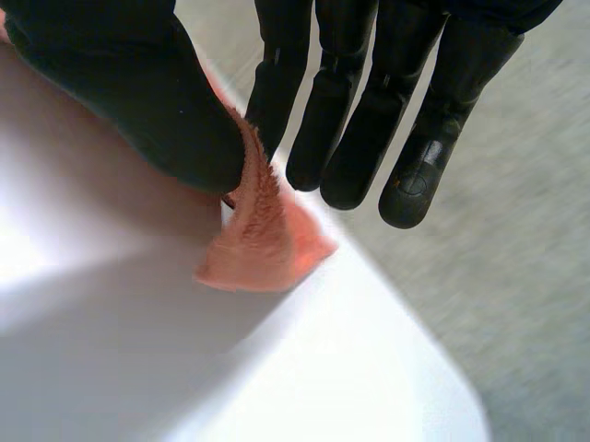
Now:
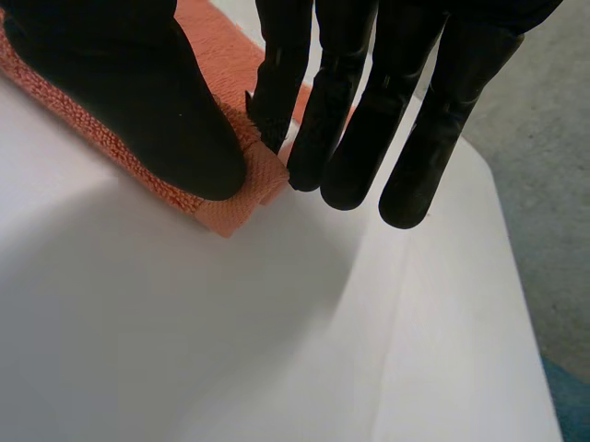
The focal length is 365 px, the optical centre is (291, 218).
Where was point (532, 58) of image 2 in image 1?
[527, 309]
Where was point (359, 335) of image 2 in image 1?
out of view
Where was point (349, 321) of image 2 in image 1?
out of view
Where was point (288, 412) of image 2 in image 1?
out of view
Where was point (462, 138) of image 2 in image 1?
[452, 368]
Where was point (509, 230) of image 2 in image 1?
out of view
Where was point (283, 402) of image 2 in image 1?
out of view
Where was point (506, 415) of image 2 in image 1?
out of view
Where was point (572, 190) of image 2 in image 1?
out of view
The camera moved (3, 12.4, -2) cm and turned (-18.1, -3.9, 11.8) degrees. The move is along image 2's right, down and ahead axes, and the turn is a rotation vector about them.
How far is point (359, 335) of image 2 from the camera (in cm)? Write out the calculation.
Same point in image 1: out of view, so can't triangulate
Depth by eye ≈ 15.8 cm
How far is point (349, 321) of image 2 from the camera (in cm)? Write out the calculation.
Same point in image 1: out of view, so can't triangulate
Depth by eye ≈ 16.0 cm
